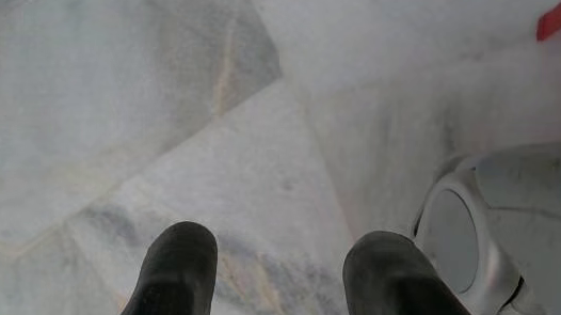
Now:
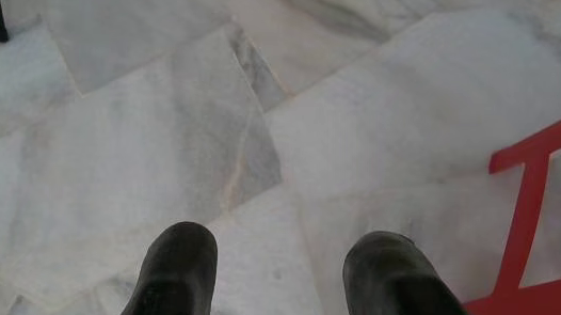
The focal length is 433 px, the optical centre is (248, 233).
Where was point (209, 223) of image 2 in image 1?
[198, 134]
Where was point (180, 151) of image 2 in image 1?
[155, 51]
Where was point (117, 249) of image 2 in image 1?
[89, 174]
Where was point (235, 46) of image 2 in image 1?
out of view
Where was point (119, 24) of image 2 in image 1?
out of view
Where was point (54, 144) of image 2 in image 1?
[2, 59]
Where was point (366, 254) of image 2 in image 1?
on the gripper
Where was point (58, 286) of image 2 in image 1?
[20, 226]
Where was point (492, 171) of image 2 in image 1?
[540, 37]
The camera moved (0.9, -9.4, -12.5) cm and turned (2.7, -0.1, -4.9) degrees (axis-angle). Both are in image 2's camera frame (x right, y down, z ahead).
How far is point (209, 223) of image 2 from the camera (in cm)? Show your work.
In image 1: (198, 134)
Lens distortion: small
Without the rotation = (198, 134) rotated by (-2.7, 0.1, 4.9) degrees = (207, 151)
Disparity in y = 151 - 223 = -72 px
Pixels from centre = 151 - 233 = -82 px
Depth = (focal length * move down - pixels from centre * move ahead) / disparity = (433 * (-9.4) - (-82) * (-12.5)) / (-72) = (-4070.2 - 1025) / (-72) = -5095.2 / (-72) = 70.8 cm
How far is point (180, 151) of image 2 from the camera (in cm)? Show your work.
In image 1: (155, 51)
Lens distortion: small
Without the rotation = (155, 51) rotated by (-2.7, 0.1, 4.9) degrees = (172, 68)
Disparity in y = 68 - 151 = -83 px
Pixels from centre = 68 - 233 = -165 px
Depth = (focal length * move down - pixels from centre * move ahead) / disparity = (433 * (-9.4) - (-165) * (-12.5)) / (-83) = (-4070.2 - 2062.5) / (-83) = -6132.7 / (-83) = 73.9 cm
